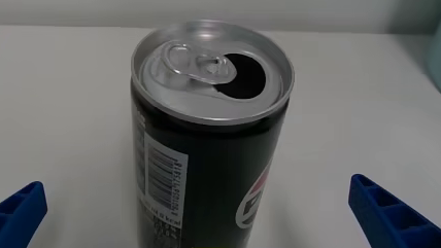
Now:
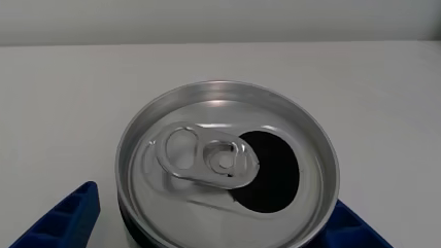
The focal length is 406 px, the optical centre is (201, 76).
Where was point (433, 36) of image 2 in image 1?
[390, 30]
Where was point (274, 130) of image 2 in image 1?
[248, 53]
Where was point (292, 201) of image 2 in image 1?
[260, 93]
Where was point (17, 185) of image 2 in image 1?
[22, 135]
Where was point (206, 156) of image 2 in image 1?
[198, 65]
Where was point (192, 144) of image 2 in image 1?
[187, 56]
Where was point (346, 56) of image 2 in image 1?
[314, 43]
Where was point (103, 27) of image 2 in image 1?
[99, 10]
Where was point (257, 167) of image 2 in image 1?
[235, 73]
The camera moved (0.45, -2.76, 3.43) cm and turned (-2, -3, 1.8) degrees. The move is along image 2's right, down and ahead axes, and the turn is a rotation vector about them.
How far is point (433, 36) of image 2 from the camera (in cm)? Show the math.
Match in image 1: (390, 30)
Lens distortion: small
With the camera's turn undone = (390, 30) rotated by (2, 3, -1.8) degrees = (416, 8)
Disparity in y = 8 - 36 = -28 px
Pixels from centre = 8 - 76 = -68 px
Depth = (focal length * move down - pixels from centre * move ahead) / disparity = (406 * (-2.76) - (-68) * 3.43) / (-28) = (-1120.56 - (-233.24)) / (-28) = -887.32 / (-28) = 31.7 cm
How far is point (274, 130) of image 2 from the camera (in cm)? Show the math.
Match in image 1: (248, 53)
Lens distortion: small
With the camera's turn undone = (248, 53) rotated by (2, 3, -1.8) degrees = (269, 37)
Disparity in y = 37 - 130 = -93 px
Pixels from centre = 37 - 76 = -39 px
Depth = (focal length * move down - pixels from centre * move ahead) / disparity = (406 * (-2.76) - (-39) * 3.43) / (-93) = (-1120.56 - (-133.77)) / (-93) = -986.79 / (-93) = 10.6 cm
